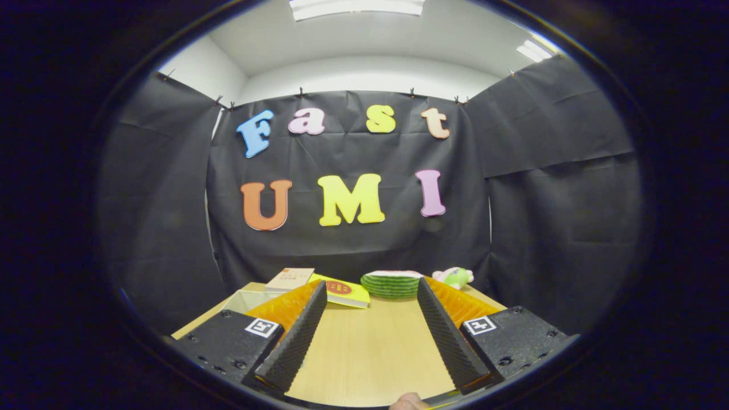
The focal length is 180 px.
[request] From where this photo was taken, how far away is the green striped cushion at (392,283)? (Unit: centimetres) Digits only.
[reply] 67.3
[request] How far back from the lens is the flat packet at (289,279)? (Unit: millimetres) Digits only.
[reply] 708
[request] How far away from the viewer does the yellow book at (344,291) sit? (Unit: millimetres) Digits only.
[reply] 691
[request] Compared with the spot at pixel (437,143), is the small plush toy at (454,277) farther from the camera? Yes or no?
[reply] no
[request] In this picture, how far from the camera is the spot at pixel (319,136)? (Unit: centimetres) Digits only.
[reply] 105.2
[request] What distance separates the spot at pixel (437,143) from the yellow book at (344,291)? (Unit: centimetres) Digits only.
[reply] 111.2
